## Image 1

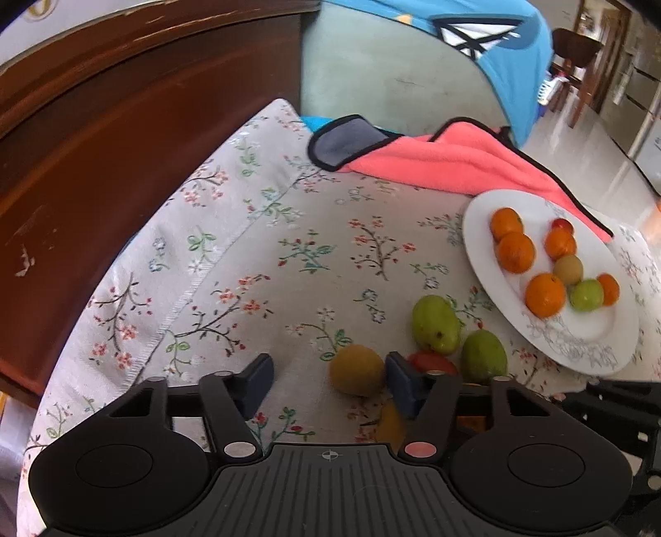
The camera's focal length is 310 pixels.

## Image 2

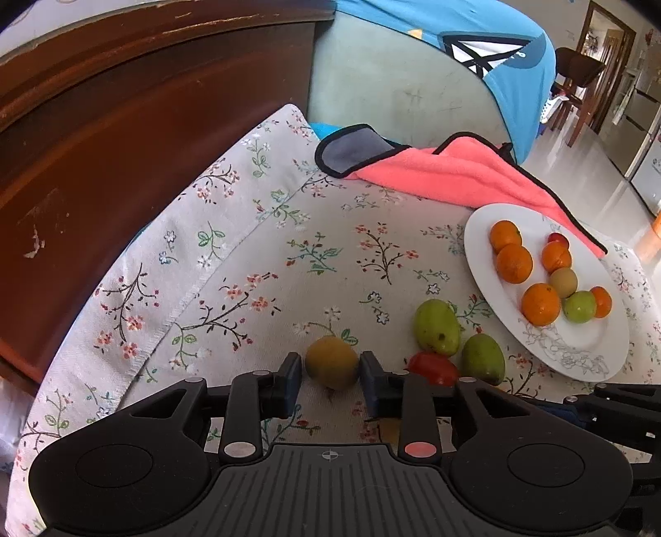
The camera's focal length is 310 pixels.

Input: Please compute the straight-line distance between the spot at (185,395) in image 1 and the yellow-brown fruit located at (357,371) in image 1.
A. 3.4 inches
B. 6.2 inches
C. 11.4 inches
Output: A
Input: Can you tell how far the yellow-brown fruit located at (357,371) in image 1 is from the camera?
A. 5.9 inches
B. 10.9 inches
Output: A
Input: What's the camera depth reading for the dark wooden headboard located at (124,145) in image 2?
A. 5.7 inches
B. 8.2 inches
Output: A
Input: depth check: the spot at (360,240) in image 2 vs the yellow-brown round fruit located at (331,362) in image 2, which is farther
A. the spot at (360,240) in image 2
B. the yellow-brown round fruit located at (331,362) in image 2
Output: A
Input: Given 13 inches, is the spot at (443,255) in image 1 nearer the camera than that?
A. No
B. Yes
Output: B
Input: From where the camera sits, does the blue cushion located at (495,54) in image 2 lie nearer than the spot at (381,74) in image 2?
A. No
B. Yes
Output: B
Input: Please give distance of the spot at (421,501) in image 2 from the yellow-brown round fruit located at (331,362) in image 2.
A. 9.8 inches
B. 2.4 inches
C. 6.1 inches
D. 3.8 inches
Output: D
